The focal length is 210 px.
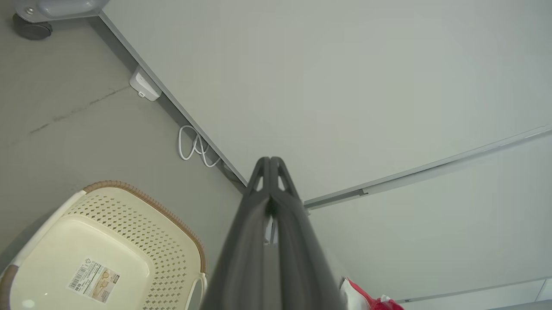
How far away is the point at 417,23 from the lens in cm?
51.9

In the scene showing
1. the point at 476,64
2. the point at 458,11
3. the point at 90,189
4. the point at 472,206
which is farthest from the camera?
the point at 472,206

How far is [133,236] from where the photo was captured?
45.3 centimetres

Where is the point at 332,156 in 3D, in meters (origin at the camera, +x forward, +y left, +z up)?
(0.777, -0.209, -0.032)

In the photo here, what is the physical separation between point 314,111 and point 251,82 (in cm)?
21.7

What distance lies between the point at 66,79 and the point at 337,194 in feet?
3.10

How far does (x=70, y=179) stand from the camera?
42.2cm

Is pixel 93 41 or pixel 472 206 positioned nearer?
pixel 93 41

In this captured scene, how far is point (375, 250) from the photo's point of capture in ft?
3.57

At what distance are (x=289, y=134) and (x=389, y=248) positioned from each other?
33.31 inches

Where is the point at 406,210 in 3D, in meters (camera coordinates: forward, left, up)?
(0.899, -0.564, -0.271)

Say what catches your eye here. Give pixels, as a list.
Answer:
- clothing (370,302)

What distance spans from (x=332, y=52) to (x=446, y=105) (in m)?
0.39

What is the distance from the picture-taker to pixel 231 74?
2.073 ft

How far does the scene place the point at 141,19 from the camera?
562 millimetres

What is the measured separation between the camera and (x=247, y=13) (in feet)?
1.76

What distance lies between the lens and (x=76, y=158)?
1.471 ft

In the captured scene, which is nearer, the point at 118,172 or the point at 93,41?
the point at 118,172
